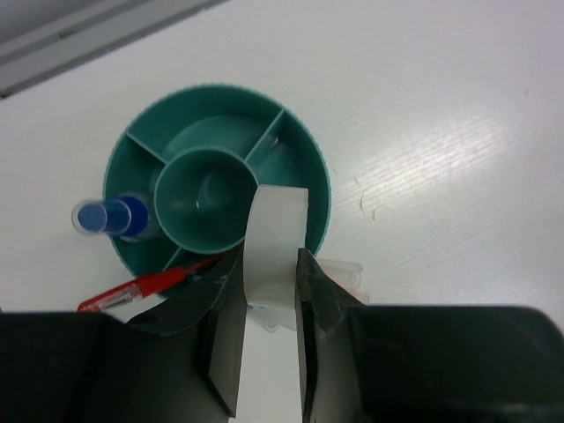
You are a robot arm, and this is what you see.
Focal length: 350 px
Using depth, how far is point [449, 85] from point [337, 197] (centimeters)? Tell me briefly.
The distance is about 14.5cm.
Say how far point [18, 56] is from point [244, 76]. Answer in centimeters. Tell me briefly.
Roughly 22.6cm.
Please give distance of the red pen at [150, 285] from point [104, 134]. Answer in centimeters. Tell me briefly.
It comes to 18.1cm.
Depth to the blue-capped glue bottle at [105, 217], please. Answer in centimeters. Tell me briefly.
16.1cm or so.
